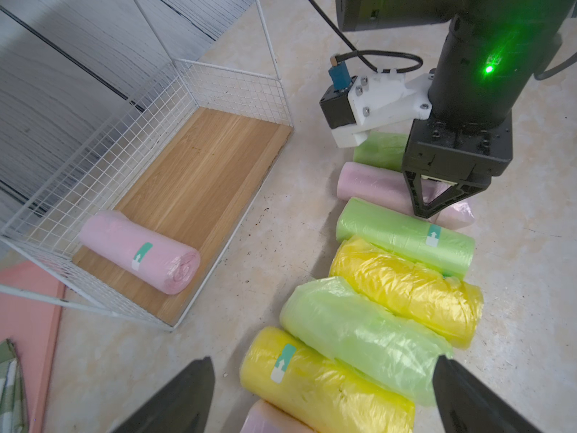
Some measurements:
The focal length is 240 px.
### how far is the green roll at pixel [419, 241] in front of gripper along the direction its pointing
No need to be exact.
The approach depth from the fingertips to the green roll at pixel [419, 241] is about 0.13m.

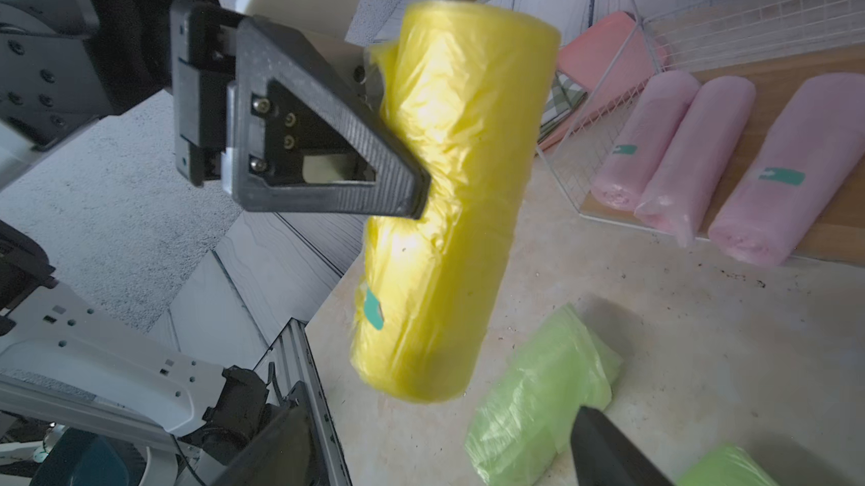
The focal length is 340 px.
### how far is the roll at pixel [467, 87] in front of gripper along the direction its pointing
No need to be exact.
The approach depth from the fingertips to the roll at pixel [467, 87] is about 0.04m.

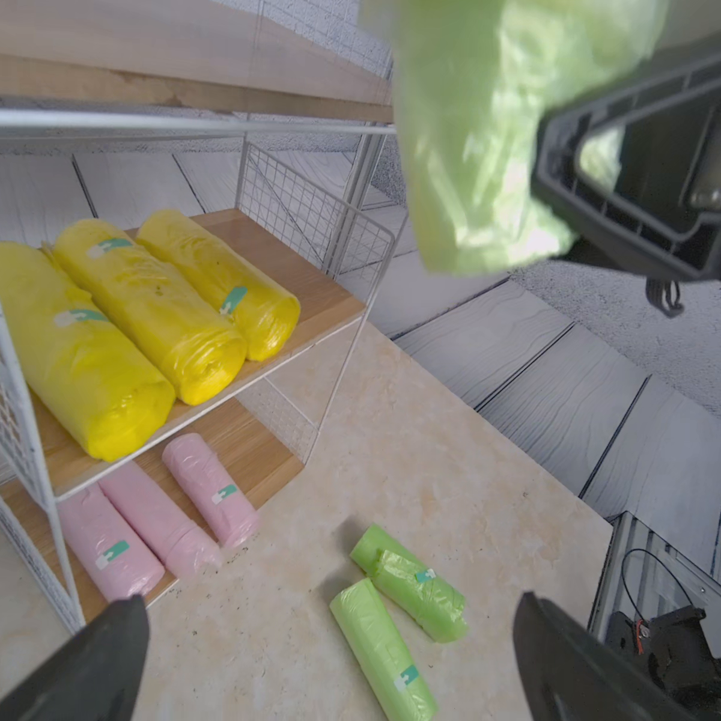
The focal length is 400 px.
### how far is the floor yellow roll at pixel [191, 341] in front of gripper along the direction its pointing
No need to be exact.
The approach depth from the fingertips to the floor yellow roll at pixel [191, 341] is about 0.16m.

